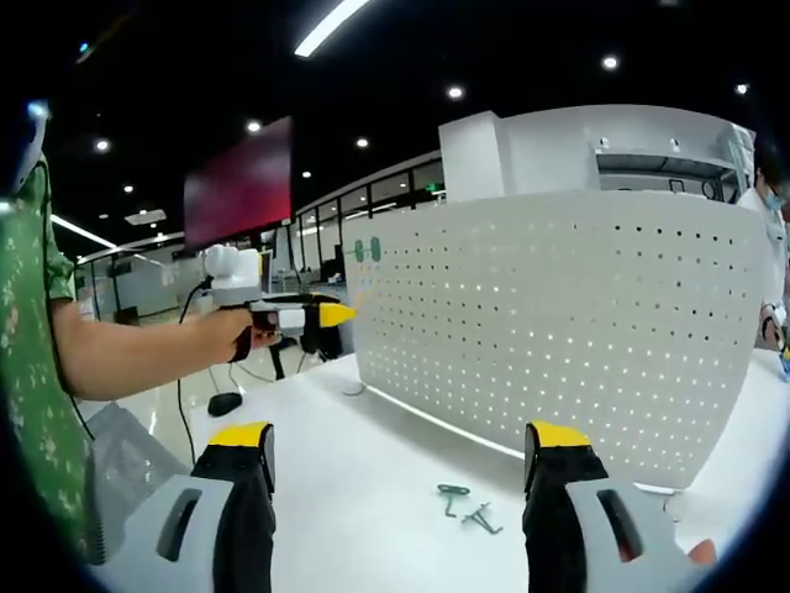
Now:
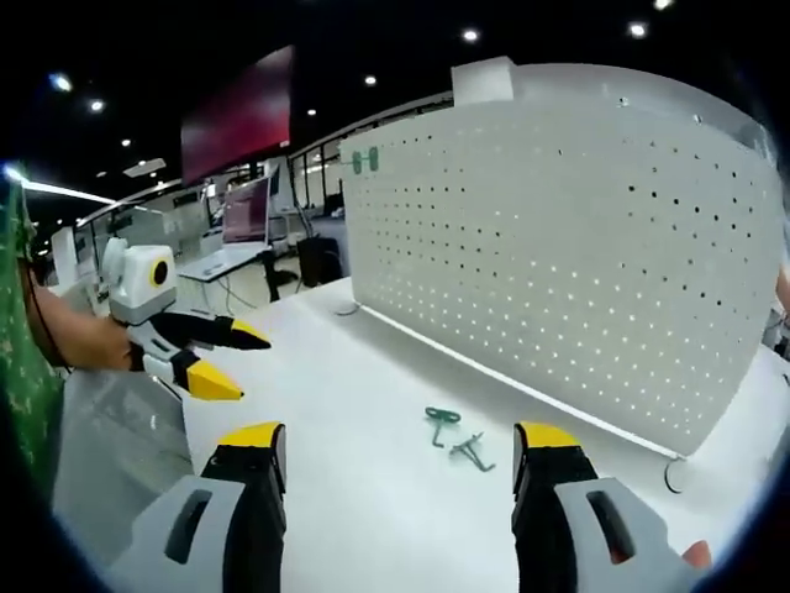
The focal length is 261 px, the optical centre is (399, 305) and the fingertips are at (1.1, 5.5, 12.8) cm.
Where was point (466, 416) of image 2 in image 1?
[475, 489]
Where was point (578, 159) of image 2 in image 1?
[567, 237]
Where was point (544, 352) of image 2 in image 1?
[546, 412]
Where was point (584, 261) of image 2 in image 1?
[577, 326]
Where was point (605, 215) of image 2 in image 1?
[595, 281]
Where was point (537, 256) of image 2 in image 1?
[534, 326]
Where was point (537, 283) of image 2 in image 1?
[535, 351]
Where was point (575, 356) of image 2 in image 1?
[575, 412]
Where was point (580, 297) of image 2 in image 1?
[576, 359]
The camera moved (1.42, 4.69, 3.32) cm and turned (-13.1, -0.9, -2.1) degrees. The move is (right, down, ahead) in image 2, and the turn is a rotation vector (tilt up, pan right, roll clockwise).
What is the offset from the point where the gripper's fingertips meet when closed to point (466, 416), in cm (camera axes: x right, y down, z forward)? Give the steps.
Match in image 1: (475, 489)
Lens distortion: too large to triangulate
Depth ≈ 29.7 cm
Right of the camera ≈ 8.4 cm
Down from the camera ≈ 13.8 cm
Offset = (right, down, depth) - fingertips = (8.4, 13.8, 29.7) - (1.1, 5.5, 12.8) = (7.3, 8.3, 16.9) cm
Between the fingers? no
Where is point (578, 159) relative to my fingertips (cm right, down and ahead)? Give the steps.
Match in image 1: (567, 237)
Lens distortion: too large to triangulate
Depth ≈ 18.3 cm
Right of the camera ≈ 17.7 cm
Down from the camera ≈ -14.4 cm
Offset = (right, down, depth) - fingertips = (17.7, -14.4, 18.3) - (1.1, 5.5, 12.8) = (16.6, -19.9, 5.5) cm
Between the fingers? no
